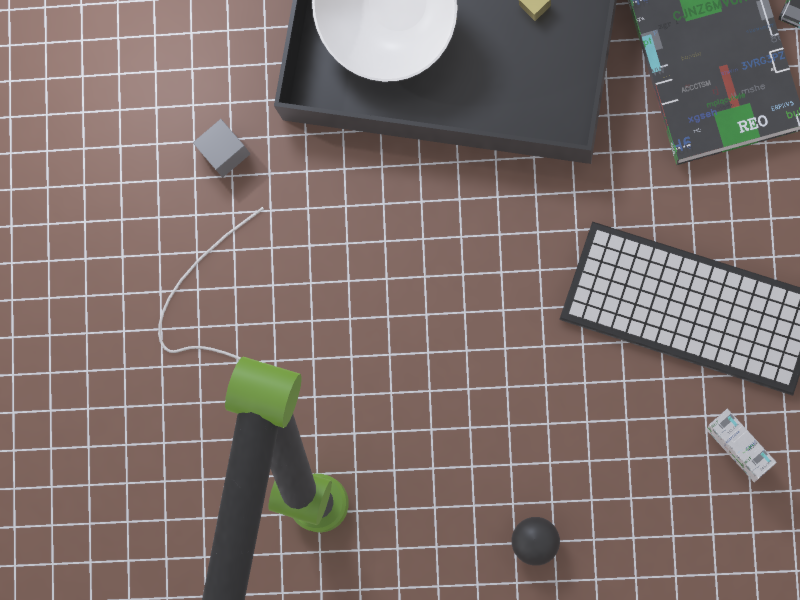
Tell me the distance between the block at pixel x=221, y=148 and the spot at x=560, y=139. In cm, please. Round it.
Around 43 cm.

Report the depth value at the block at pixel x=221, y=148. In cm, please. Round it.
254 cm from the camera.

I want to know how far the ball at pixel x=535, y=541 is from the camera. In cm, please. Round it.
The ball at pixel x=535, y=541 sits about 242 cm away.

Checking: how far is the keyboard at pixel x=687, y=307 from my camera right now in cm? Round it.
Estimated at 249 cm.

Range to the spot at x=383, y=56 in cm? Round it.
Maybe 256 cm.

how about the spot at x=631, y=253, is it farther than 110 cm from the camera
Yes

